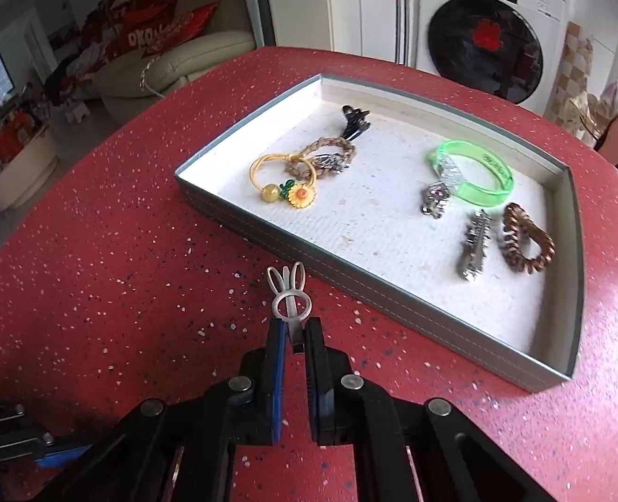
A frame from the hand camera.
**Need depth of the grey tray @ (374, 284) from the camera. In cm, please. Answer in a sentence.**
The z-distance from the camera to the grey tray @ (374, 284) is 13.6 cm.

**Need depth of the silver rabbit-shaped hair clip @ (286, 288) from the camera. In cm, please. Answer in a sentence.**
The z-distance from the camera to the silver rabbit-shaped hair clip @ (286, 288) is 14.1 cm.

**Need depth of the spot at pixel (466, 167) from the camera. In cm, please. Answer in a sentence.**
The z-distance from the camera to the spot at pixel (466, 167) is 22.4 cm.

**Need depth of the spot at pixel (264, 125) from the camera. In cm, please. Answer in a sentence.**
The z-distance from the camera to the spot at pixel (264, 125) is 25.2 cm.

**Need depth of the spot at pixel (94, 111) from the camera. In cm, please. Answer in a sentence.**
The z-distance from the camera to the spot at pixel (94, 111) is 202.3 cm.

